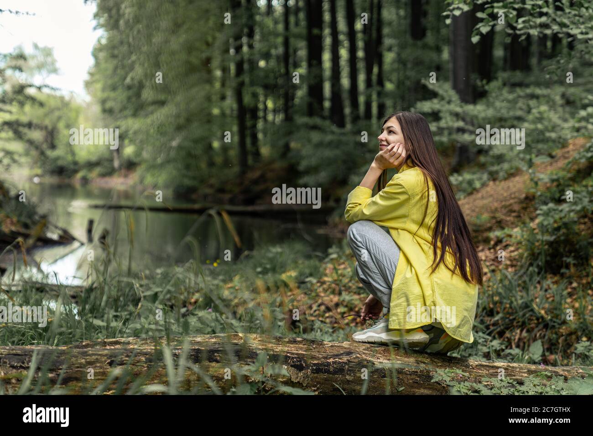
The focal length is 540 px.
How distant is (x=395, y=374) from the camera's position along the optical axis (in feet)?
7.84

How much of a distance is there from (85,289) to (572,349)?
3.79m

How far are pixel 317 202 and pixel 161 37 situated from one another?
22.2 ft

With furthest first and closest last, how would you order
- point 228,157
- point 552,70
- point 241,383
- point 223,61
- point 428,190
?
point 228,157 > point 223,61 > point 552,70 > point 428,190 > point 241,383

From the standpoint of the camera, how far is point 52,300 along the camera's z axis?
4.43 m

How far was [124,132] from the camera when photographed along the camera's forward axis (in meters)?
21.0

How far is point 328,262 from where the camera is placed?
7242 millimetres

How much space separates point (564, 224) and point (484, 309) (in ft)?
4.11

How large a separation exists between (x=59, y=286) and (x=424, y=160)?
2.41 m

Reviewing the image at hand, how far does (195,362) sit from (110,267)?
6012 mm

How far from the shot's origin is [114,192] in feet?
12.8

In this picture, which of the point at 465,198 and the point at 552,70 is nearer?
the point at 552,70

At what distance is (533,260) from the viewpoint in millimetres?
5359

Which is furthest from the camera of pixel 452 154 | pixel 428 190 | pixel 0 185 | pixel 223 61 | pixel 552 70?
pixel 223 61

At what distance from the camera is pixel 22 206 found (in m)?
12.0

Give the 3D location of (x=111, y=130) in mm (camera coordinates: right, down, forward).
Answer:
(-6261, -2965, 18312)

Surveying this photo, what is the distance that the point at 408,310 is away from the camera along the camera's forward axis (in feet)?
8.81

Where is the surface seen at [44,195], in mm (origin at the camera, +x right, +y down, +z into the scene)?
(-10329, -935, 22172)

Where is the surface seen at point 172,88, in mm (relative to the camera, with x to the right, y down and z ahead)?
(-4035, -4221, 17625)

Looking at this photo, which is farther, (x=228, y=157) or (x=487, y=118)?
(x=228, y=157)

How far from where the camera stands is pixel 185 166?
19344 millimetres
